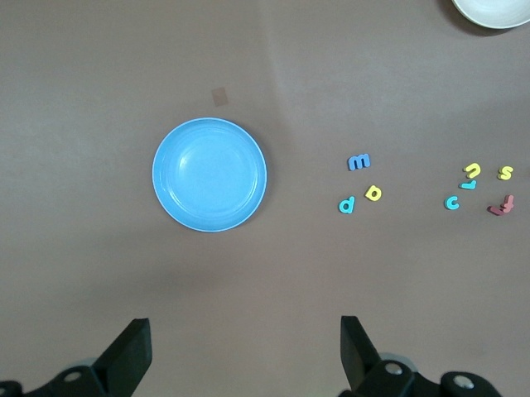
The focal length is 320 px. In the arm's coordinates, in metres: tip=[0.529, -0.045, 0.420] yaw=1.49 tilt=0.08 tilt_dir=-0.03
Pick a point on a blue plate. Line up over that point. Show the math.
Blue plate: at (209, 165)
Going straight down, the gripper lands at: (260, 199)
Gap right in the image: about -0.090 m
Gap up in the image: about 0.061 m
Image right, in the arm's axes = (cos(yaw), sin(yaw)) = (cos(1.49), sin(1.49)) = (0.081, 0.997)
Image up, in the arm's axes = (-sin(yaw), cos(yaw)) = (-0.997, 0.081)
Move = gap right * image right + gap up * image up = -0.090 * (0.081, 0.997) + 0.061 * (-0.997, 0.081) = (-0.068, -0.085) m
New position = tip + move = (0.529, -0.045) + (-0.068, -0.085) = (0.461, -0.130) m
Distance to move = sqrt((-0.068)^2 + (-0.085)^2) = 0.109 m
Lined up already (within 0.02 m)? 0.109 >= 0.02, so no
